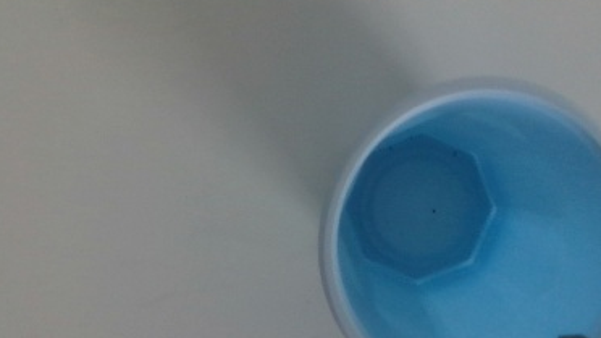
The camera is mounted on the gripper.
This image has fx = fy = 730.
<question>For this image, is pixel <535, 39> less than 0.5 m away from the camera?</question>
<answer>yep</answer>
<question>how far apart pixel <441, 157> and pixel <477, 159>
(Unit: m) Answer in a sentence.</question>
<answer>The real-world distance between pixel <441, 157> and pixel <477, 159> is approximately 0.011 m.</answer>
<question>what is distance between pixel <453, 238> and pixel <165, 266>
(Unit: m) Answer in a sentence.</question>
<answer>Taking depth into account, pixel <453, 238> and pixel <165, 266> are 0.095 m apart.</answer>
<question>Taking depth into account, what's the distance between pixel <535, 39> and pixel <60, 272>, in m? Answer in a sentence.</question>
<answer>The estimated distance from pixel <60, 272> to pixel <535, 39> is 0.173 m.</answer>
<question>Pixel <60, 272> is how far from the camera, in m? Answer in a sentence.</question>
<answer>The range from the camera to pixel <60, 272> is 0.239 m.</answer>
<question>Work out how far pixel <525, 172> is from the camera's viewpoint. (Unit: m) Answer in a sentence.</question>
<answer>Relative to the camera, pixel <525, 172> sits at a depth of 0.219 m.</answer>
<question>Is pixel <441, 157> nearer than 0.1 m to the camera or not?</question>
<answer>nope</answer>
